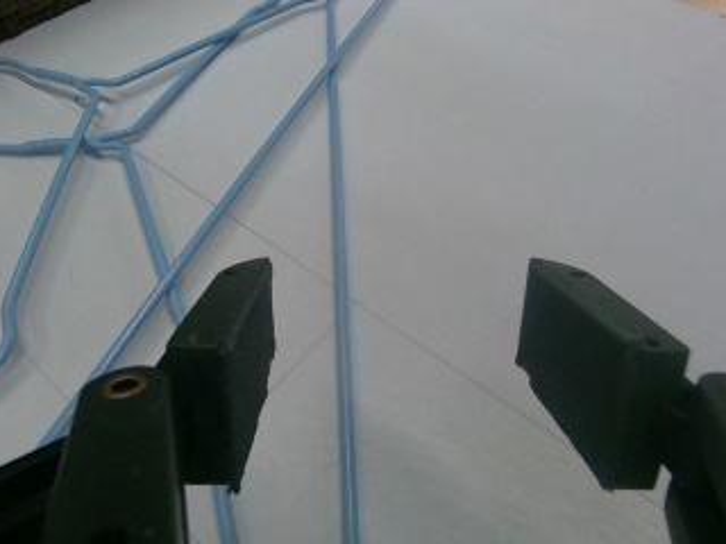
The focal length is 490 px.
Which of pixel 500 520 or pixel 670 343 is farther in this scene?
pixel 500 520

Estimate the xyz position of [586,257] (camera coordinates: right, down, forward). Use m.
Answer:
(0.089, -0.006, 0.198)

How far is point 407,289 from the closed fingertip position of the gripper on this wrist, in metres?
0.078

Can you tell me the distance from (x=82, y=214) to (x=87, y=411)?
0.599 feet

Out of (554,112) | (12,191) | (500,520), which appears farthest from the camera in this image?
(554,112)

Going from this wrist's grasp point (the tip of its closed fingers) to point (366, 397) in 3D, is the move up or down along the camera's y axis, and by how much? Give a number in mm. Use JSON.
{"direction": "down", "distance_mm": 36}

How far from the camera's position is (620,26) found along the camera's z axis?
29.7 cm

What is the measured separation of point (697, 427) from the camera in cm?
6.3

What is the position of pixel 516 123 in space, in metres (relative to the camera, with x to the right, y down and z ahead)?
(0.076, -0.074, 0.246)

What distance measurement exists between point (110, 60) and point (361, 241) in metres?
0.199

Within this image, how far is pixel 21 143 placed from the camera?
0.241 m

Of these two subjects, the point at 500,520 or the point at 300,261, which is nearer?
the point at 500,520

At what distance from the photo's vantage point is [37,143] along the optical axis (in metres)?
0.235

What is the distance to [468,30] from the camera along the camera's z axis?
0.971 ft

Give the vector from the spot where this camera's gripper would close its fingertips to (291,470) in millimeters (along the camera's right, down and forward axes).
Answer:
(-28, 55, 39)

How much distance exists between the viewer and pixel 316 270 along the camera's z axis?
0.641ft

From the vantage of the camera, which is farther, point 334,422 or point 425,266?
point 425,266

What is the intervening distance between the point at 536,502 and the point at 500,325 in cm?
6.0

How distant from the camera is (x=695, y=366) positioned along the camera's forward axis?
0.557ft

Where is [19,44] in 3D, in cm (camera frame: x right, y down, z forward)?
(-20.7, -13.8, 29.0)

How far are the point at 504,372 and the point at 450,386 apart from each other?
2.0cm

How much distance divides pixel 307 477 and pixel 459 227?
0.377 feet

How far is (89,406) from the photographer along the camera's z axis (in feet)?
0.199

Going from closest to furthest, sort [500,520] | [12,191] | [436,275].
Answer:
[500,520] < [436,275] < [12,191]

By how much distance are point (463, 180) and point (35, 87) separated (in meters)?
0.239

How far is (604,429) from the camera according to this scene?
0.075 metres

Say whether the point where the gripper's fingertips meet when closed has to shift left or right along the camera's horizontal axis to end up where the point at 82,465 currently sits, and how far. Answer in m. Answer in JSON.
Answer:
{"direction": "left", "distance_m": 0.036}
